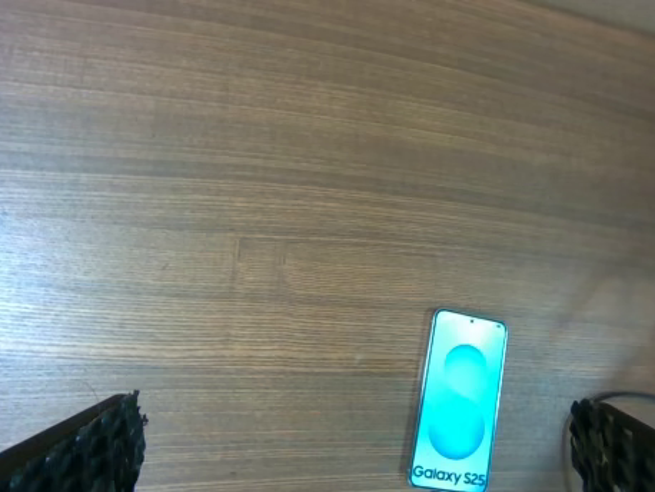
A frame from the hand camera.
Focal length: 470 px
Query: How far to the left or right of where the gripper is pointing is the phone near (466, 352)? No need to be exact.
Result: Should be 9 cm to the right.
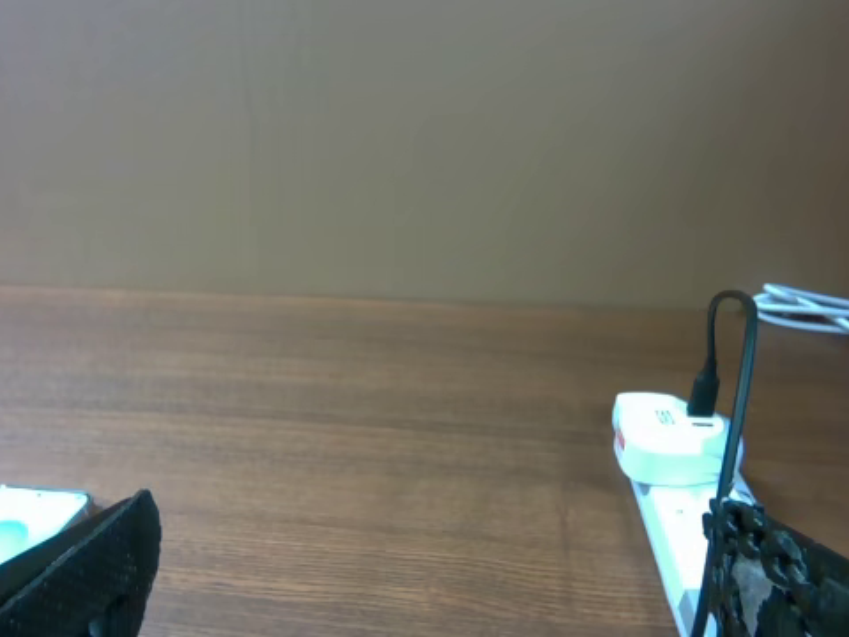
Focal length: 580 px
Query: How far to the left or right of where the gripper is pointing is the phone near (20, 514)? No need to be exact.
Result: Should be 25 cm to the left.
